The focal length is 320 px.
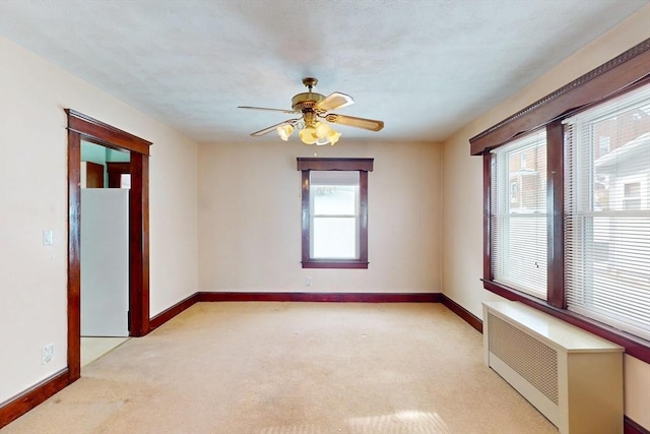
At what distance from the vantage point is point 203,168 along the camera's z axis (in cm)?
508

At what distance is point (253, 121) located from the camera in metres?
3.87

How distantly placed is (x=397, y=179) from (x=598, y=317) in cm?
324

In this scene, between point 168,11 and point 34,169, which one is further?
point 34,169

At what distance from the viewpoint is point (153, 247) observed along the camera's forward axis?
3846 millimetres

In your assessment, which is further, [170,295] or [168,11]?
[170,295]

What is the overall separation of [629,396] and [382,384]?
1.54 m

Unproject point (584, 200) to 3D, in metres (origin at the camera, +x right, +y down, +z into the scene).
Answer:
(1.88, -0.12, 2.29)

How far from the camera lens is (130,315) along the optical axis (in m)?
3.60

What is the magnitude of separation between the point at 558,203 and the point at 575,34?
1176 mm

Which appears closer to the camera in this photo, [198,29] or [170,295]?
[198,29]

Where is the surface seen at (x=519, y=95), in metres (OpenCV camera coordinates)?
(1.81, -1.14, 2.95)

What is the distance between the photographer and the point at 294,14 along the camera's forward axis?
183cm

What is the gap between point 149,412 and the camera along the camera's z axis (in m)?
2.21

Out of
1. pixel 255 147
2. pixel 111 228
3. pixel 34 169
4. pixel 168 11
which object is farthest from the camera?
pixel 255 147

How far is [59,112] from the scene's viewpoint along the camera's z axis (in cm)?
253

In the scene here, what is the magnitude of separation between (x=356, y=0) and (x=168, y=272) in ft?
12.6

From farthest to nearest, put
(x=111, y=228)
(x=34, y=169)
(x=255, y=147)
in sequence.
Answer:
(x=255, y=147) > (x=111, y=228) > (x=34, y=169)

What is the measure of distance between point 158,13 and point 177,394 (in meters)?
2.60

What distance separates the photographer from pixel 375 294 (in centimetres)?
501

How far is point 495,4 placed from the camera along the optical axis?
173 cm

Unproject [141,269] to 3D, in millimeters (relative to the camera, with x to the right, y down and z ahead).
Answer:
(-2085, 601, 3600)

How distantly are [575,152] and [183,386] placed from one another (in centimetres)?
353
